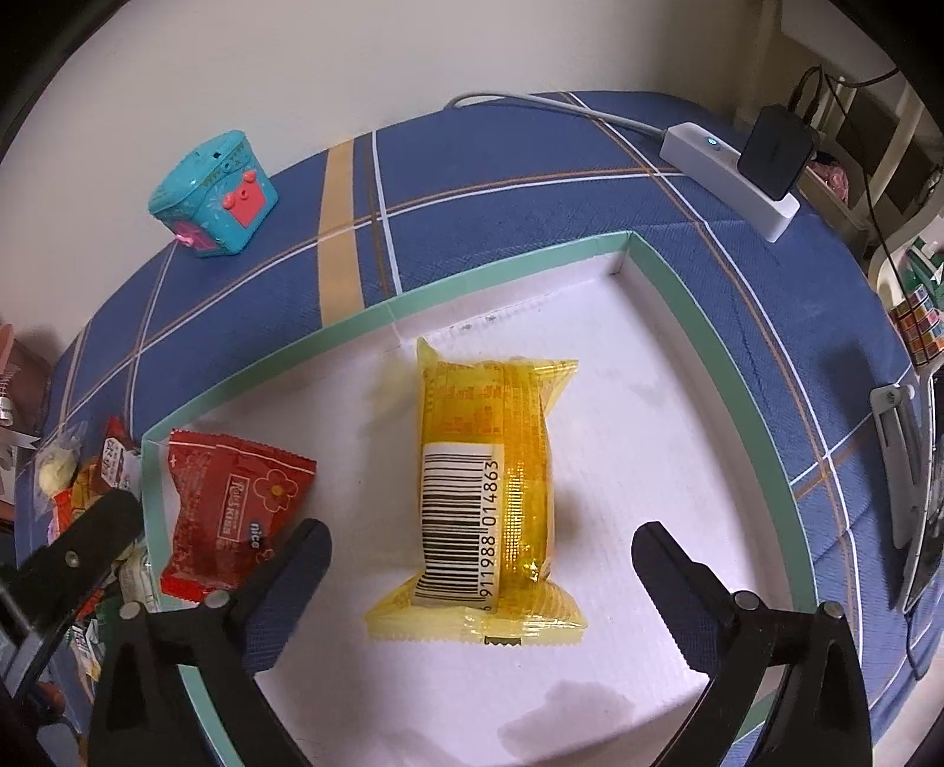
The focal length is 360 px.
(1) How much is the width of the barcode?
Solution: 22 millimeters
(2) How distant is the barcode @ (484, 490) from the red snack packet @ (228, 508)?
Solution: 106 millimeters
(3) Which is closer to where the photo was taken from, the teal toy box or the red snack packet?
Solution: The red snack packet
(4) Seen from the camera, which is farther off, the barcode or the black adapter?
Solution: The black adapter
